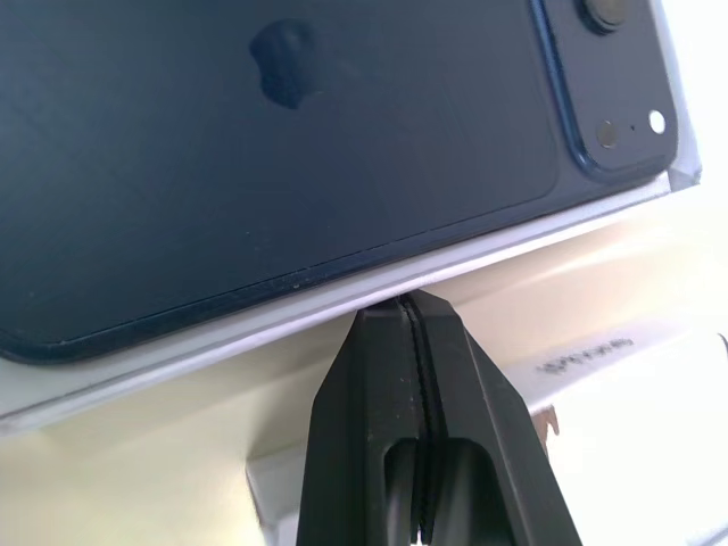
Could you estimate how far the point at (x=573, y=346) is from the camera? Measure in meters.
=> 0.128m
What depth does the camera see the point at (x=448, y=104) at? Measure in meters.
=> 0.090m
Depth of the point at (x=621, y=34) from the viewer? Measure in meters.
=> 0.109m
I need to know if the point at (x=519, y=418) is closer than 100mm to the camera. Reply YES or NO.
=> YES
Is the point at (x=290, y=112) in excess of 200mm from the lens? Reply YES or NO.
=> NO
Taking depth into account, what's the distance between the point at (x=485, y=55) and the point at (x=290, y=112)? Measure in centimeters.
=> 4.6cm
